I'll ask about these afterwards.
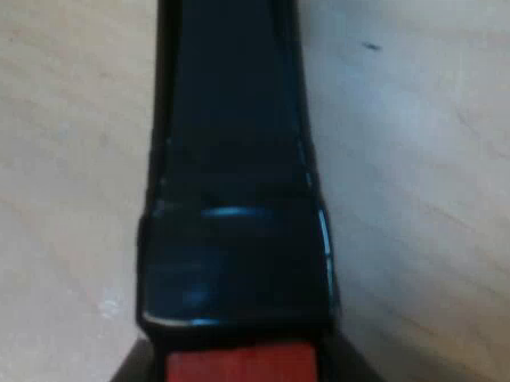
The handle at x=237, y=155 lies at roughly 0.095 m from the camera.
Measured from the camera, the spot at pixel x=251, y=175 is 0.094 m away.
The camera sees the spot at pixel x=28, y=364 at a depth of 0.138 m.
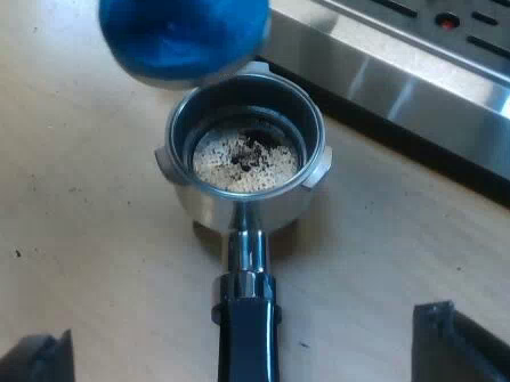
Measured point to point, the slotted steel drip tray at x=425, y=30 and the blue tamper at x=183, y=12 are 0.151 m apart.
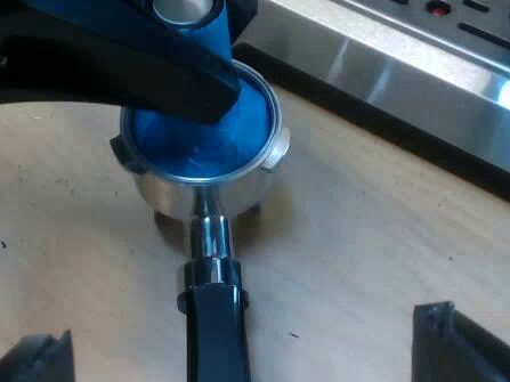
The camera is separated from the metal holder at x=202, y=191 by 0.242 m.
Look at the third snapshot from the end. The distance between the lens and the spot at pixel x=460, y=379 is 0.136 m.
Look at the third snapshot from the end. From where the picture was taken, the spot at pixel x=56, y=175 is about 0.151 m away.
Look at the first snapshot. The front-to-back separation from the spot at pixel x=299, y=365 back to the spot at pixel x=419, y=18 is 0.073 m.
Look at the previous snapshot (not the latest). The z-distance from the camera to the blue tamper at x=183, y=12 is 0.192 m.
